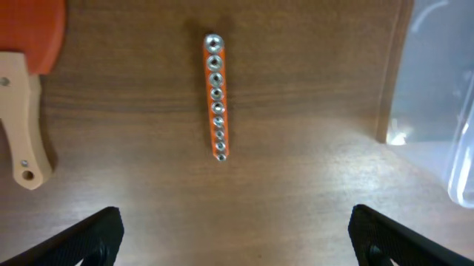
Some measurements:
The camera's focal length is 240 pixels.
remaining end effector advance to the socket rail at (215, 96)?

The approach-axis offset between the TCP and the socket rail at (215, 96) is 14 cm.

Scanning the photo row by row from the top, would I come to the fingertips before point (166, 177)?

No.

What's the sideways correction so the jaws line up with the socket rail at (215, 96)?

In the left-right direction, the socket rail at (215, 96) is displaced from the claw by 2 cm left.

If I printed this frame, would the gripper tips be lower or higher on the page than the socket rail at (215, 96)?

In the frame, the gripper tips appear lower than the socket rail at (215, 96).

